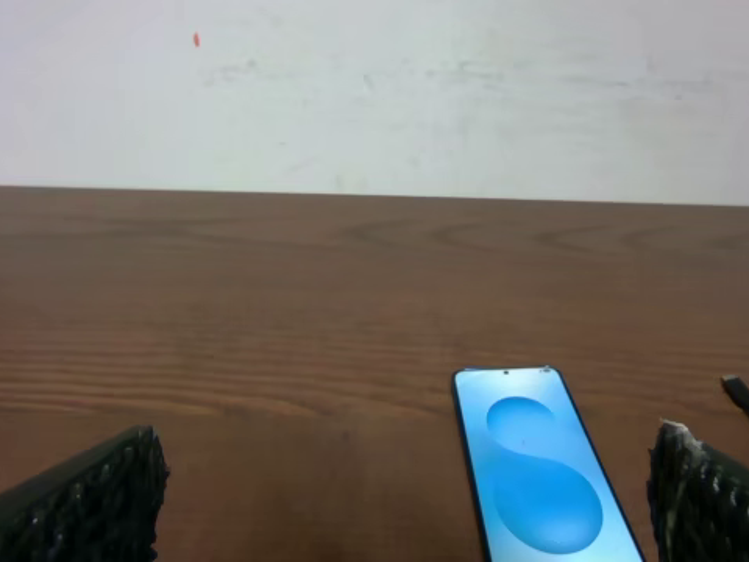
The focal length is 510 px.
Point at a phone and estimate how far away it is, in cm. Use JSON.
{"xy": [550, 517], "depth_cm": 25.6}
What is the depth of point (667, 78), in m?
0.534
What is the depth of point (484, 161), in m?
0.575
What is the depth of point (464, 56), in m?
0.516
